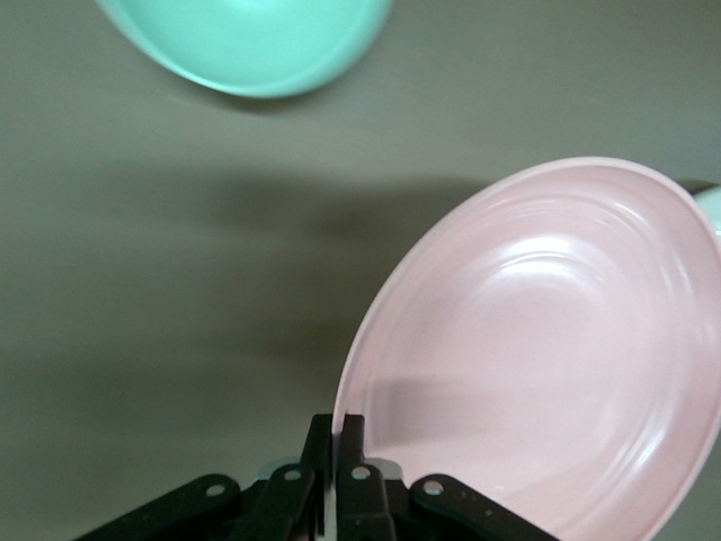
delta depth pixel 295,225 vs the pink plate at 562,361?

0.090 m.

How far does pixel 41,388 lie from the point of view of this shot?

0.290 m.

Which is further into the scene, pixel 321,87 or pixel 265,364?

Pixel 265,364.

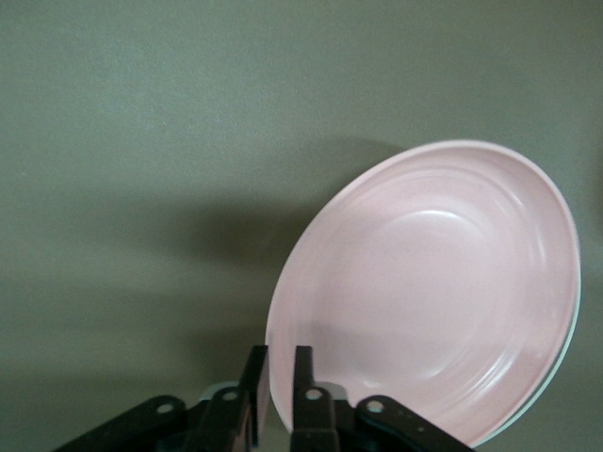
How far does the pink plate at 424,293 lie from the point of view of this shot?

0.200 m.

